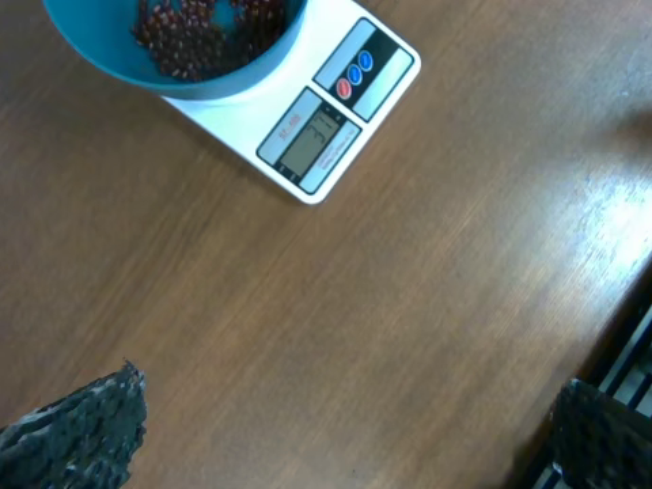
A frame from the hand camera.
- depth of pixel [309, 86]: 0.347 metres
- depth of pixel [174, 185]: 0.366 metres
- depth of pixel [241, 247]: 0.360 metres
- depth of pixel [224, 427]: 0.349 metres
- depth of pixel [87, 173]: 0.369 metres
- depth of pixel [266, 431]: 0.348 metres
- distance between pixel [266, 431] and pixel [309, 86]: 0.272 metres
